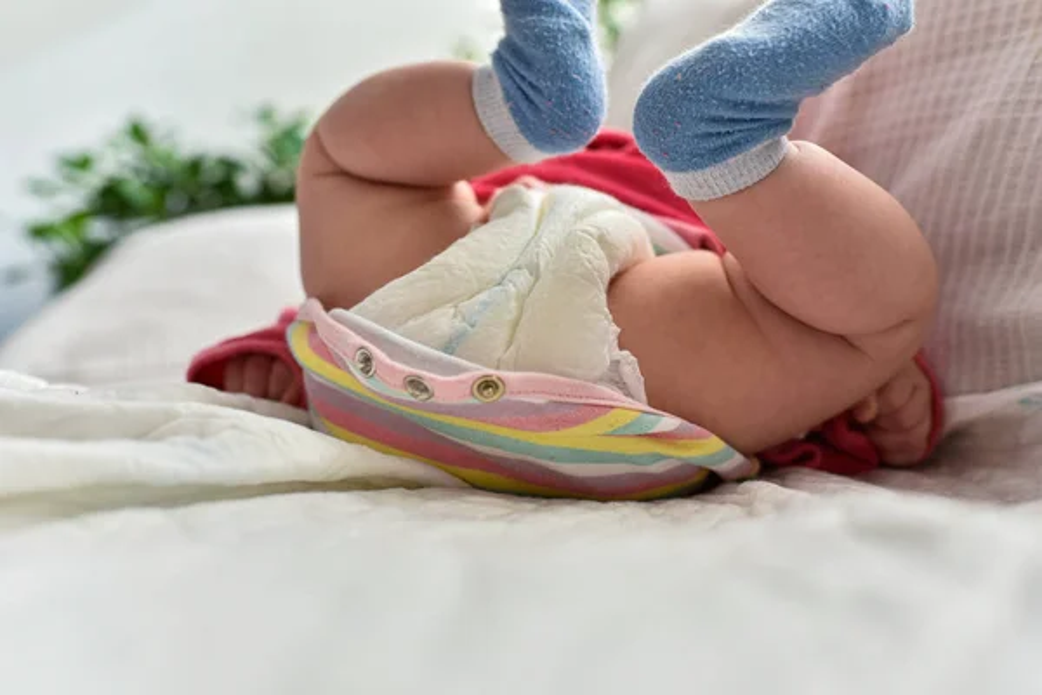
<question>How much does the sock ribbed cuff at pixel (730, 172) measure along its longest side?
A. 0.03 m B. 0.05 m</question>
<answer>B</answer>
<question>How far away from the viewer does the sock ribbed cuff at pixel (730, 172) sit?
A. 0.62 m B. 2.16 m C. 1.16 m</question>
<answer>A</answer>
